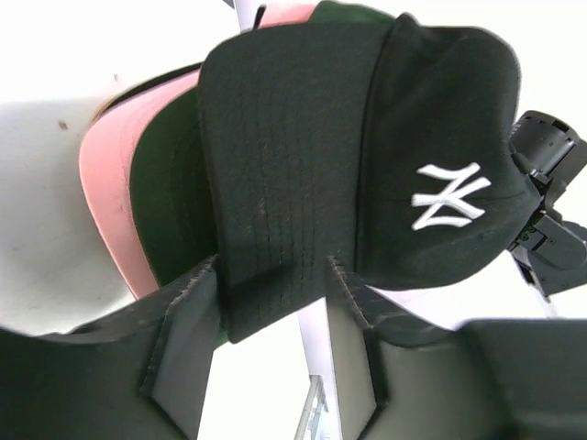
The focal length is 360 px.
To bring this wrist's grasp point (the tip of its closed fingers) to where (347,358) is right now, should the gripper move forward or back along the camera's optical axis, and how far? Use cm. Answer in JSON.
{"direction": "back", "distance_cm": 5.9}

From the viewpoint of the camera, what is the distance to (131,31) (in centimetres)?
30.7

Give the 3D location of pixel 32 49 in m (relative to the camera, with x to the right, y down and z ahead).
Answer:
(-0.153, -0.105, 0.215)

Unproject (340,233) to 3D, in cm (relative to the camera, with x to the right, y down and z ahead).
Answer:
(2.6, 0.5, 17.5)

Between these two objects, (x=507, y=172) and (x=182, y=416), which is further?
(x=507, y=172)

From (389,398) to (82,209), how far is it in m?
0.235

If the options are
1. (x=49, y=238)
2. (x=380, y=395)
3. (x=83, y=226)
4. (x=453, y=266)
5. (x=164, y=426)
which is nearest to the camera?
(x=380, y=395)

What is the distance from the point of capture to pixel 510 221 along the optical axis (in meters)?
0.179

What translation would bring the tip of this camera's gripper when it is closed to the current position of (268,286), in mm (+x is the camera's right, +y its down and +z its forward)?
(-3, 11, 7)

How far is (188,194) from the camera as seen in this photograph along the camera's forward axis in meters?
0.151

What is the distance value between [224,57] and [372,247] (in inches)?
4.35

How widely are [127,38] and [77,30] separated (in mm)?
56

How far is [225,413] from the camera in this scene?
376 millimetres

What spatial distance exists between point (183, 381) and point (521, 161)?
367mm

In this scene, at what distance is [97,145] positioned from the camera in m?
0.155

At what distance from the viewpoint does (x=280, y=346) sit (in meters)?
0.562

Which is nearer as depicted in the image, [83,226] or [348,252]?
[348,252]

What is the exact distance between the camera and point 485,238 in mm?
181

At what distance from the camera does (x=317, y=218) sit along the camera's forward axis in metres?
0.164

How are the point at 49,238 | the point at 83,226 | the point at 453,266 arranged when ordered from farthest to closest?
the point at 83,226 > the point at 49,238 > the point at 453,266

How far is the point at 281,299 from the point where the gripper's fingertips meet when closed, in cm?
2.2

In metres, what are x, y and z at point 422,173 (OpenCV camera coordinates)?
(0.064, -0.023, 0.169)

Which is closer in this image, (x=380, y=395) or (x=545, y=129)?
(x=380, y=395)

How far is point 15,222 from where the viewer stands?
19.2cm

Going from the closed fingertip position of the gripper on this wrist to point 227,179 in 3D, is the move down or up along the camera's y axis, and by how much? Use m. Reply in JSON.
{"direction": "up", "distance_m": 0.034}

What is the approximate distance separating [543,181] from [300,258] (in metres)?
0.304

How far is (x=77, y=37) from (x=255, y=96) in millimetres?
192
